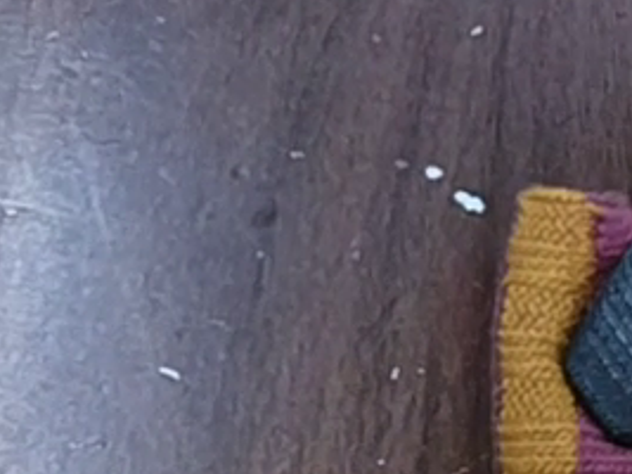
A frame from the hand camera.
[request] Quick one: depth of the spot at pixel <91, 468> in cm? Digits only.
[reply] 10.5
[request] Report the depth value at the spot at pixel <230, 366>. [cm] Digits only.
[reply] 11.1
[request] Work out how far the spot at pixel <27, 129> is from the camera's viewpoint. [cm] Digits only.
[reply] 12.0
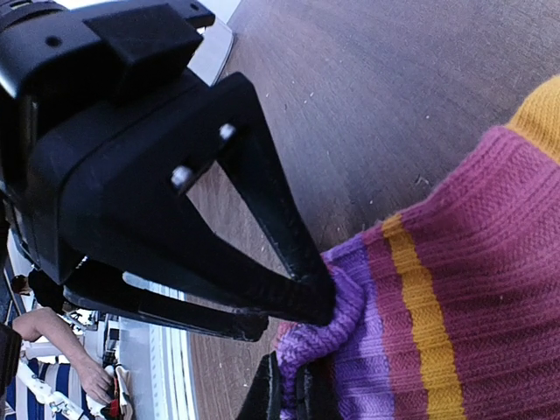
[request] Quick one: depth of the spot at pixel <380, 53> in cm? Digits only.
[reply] 10.4
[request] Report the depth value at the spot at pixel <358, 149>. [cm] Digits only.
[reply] 10.5
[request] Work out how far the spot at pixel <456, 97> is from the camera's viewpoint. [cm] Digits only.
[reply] 7.4
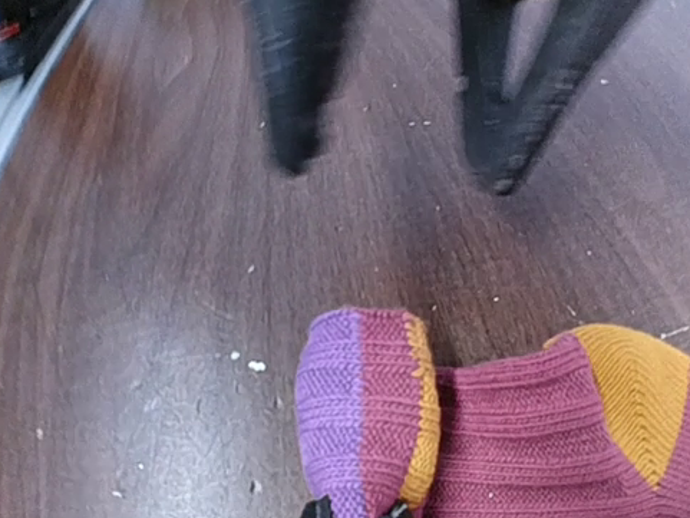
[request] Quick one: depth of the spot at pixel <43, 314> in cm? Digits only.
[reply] 14.1
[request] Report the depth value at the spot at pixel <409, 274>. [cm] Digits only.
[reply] 13.9
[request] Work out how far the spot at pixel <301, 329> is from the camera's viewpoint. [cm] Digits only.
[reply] 13.2
